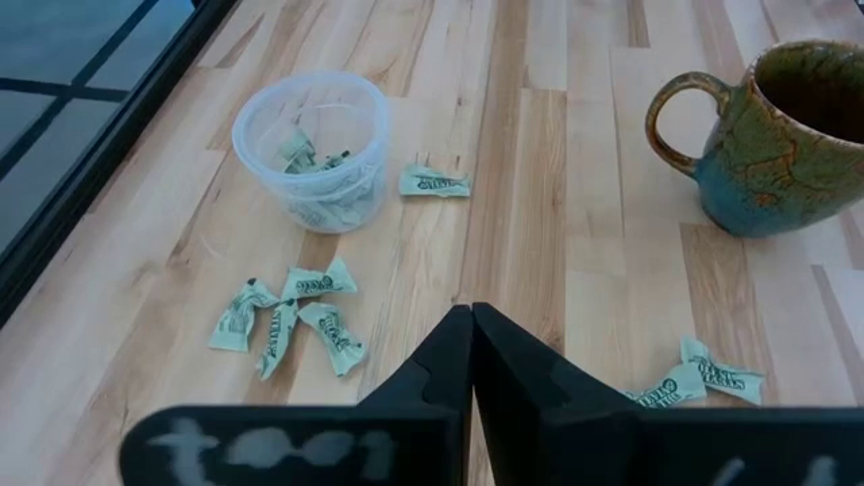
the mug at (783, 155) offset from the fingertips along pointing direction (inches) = 6.3
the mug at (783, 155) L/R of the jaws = right
